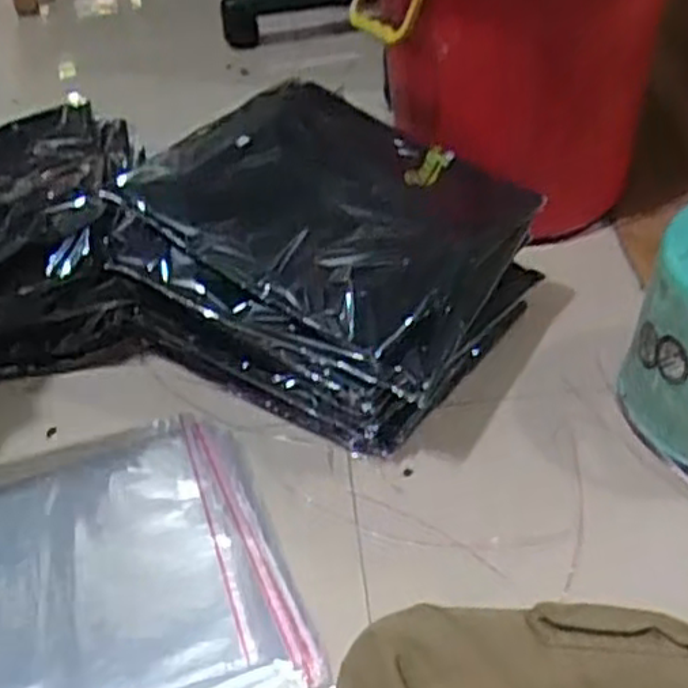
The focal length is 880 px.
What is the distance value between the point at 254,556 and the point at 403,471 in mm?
162

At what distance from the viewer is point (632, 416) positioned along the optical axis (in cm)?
86.5

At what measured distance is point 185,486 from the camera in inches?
31.77

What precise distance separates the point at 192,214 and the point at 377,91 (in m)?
0.882

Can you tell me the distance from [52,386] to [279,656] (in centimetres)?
43.2

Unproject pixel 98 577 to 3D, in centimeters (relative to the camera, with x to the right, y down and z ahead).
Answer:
(-21.3, 20.3, 74.7)

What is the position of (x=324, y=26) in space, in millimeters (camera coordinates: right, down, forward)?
(-35, -572, 1701)

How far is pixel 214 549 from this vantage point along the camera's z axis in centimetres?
74.9

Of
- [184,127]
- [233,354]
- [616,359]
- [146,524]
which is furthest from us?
[184,127]

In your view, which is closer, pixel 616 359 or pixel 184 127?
pixel 616 359

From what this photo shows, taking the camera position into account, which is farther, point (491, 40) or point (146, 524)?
point (491, 40)

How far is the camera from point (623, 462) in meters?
0.808

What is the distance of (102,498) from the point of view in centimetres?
80.2

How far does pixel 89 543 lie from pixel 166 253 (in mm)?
277

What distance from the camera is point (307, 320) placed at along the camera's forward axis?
767mm

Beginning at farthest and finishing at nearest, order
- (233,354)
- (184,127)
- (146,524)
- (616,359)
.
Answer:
(184,127), (616,359), (233,354), (146,524)

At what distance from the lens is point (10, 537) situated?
0.796 m

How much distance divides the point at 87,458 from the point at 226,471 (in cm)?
14.1

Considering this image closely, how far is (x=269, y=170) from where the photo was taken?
2.884 ft

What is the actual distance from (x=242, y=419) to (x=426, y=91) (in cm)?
44.6

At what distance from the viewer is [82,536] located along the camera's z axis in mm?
783

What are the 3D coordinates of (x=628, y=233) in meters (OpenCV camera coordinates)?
(0.344, -0.130, 1.079)
